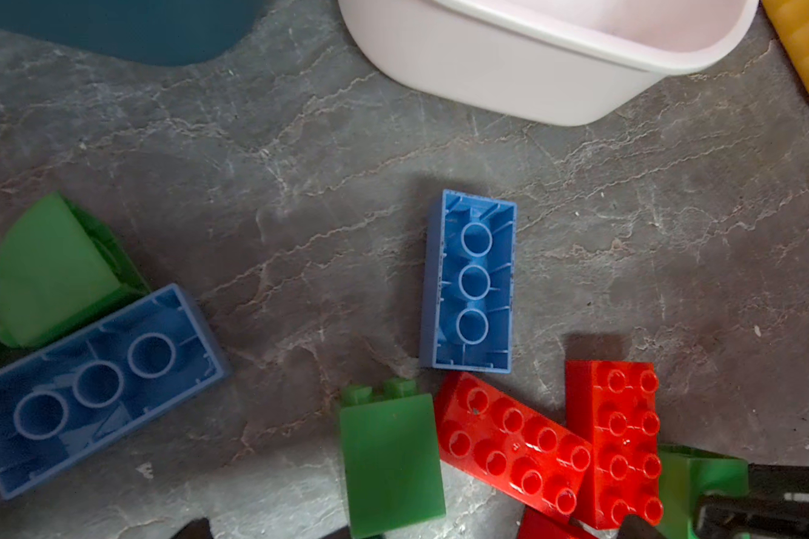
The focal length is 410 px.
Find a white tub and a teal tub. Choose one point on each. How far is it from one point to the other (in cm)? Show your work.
White tub: at (537, 33), depth ~ 12.3 cm
Teal tub: at (157, 5), depth ~ 12.0 cm
Gap across the image ~ 11.2 cm
Depth gap = 12.3 - 12.0 = 0.3 cm
Total distance = sqrt(gap across the image**2 + depth gap**2) = sqrt(11.2**2 + 0.3**2) = 11.2 cm
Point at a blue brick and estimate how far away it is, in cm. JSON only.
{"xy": [44, 411], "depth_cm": 12.3}
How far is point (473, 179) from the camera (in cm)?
18.8
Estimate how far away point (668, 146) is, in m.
0.219
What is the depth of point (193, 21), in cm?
13.2
